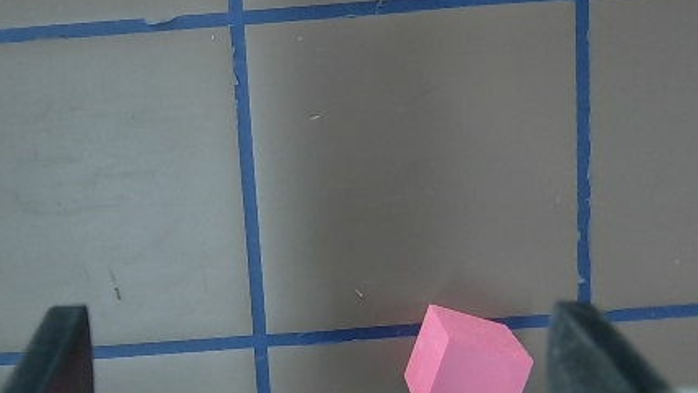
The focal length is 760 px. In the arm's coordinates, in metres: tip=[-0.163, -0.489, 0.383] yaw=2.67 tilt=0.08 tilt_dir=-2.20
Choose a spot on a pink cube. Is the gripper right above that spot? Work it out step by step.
Pink cube: at (467, 372)
Going straight down, the gripper lands at: (287, 119)
Offset right in the image ≈ 0.114 m
Offset up in the image ≈ -0.161 m
Image right, in the arm's axes = (cos(yaw), sin(yaw)) = (cos(2.67), sin(2.67)) = (-0.891, 0.454)
Image up, in the arm's axes = (-sin(yaw), cos(yaw)) = (-0.454, -0.891)
Move = offset right × image right + offset up × image up = 0.114 × (-0.891, 0.454) + (-0.161) × (-0.454, -0.891) = (-0.028, 0.195) m
Target = tip + move = (-0.163, -0.489) + (-0.028, 0.195) = (-0.191, -0.294) m
Distance to move = √((-0.028)² + 0.195²) = 0.197 m
Lined up (within 0.02 m)? 0.197 ≥ 0.02, so no
